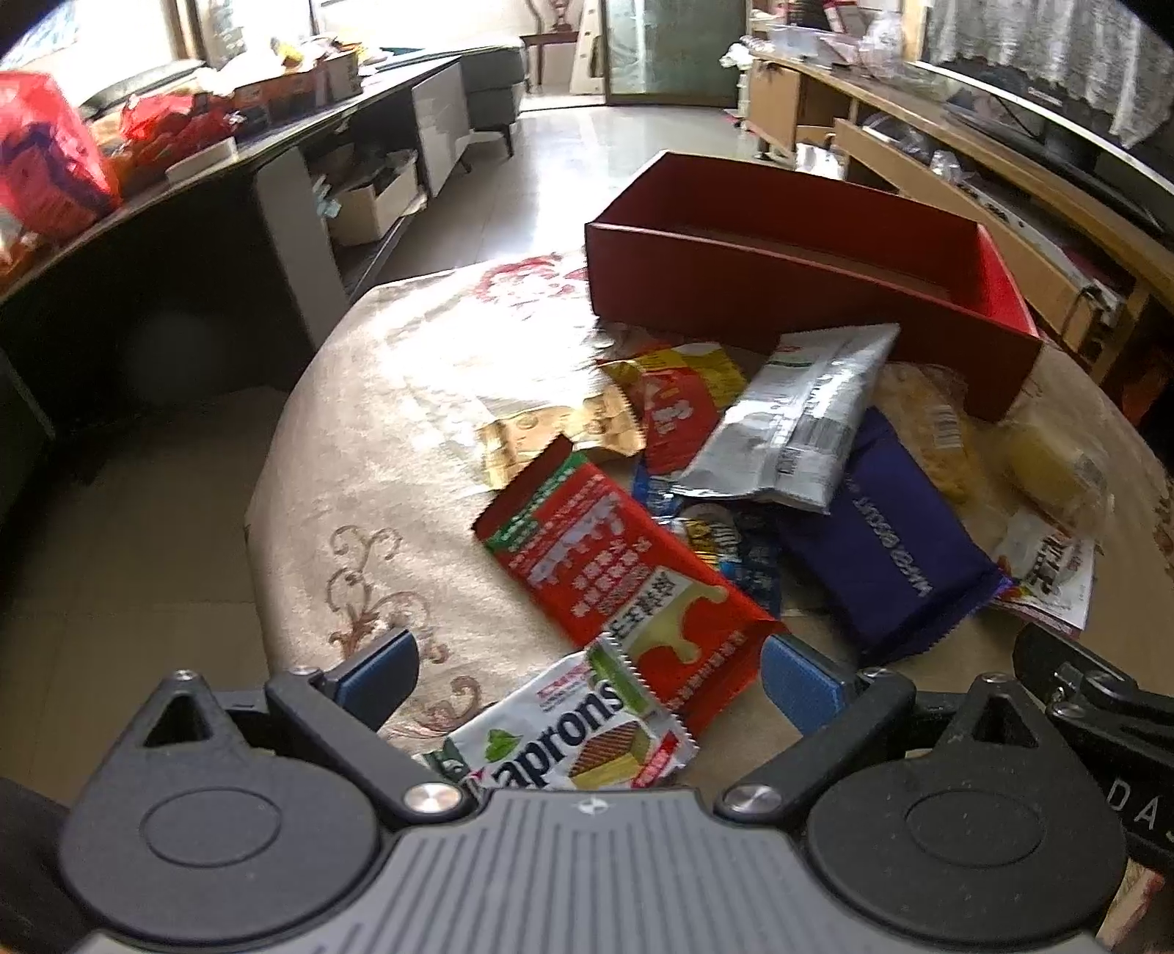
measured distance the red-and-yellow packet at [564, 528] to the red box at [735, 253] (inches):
6.9
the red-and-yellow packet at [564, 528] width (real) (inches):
2.2
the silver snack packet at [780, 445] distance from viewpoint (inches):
8.2
